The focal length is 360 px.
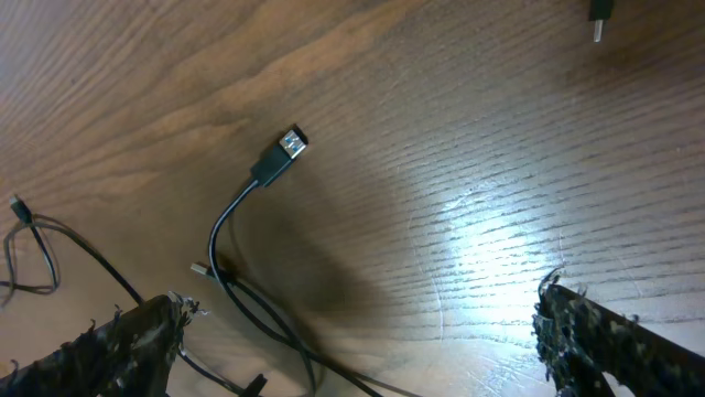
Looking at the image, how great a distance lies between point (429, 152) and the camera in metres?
0.174

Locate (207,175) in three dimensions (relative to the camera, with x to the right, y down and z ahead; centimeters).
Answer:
(-9.9, -1.4, 24.9)

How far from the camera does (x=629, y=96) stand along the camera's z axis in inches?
5.19

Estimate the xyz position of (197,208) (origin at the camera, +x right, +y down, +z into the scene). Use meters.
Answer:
(-0.114, 0.009, 0.268)

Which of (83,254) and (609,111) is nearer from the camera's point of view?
(609,111)

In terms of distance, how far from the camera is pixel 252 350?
31.1 centimetres

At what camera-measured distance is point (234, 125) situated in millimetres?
221

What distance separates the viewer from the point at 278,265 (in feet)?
0.831

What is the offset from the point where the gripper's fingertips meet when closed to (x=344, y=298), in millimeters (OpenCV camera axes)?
(-3, 33, 143)

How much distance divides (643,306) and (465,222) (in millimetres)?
84

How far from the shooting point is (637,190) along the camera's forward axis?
142mm

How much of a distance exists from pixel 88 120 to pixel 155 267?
0.451ft

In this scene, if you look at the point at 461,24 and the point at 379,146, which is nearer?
the point at 461,24

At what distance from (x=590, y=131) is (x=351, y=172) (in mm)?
111

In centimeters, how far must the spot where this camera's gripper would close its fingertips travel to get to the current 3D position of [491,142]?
10.8

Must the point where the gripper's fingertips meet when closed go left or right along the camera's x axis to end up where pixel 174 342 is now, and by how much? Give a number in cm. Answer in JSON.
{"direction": "left", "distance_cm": 4.6}

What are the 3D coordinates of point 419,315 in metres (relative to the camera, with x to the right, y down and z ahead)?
(0.042, 0.072, 0.216)

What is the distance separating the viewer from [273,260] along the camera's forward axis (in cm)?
25.4

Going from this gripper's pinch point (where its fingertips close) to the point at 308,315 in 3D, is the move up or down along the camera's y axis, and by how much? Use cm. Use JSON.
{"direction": "down", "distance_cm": 5.2}

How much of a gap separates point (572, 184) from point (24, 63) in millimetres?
406

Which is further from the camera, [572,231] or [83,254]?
[83,254]

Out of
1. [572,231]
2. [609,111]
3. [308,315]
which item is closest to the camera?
[609,111]

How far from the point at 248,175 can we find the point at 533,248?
0.170 metres

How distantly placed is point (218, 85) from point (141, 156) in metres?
0.107

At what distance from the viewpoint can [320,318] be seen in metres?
0.256

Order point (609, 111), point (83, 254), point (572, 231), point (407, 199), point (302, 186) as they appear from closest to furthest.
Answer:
point (609, 111), point (572, 231), point (407, 199), point (302, 186), point (83, 254)

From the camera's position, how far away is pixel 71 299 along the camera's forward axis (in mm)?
451
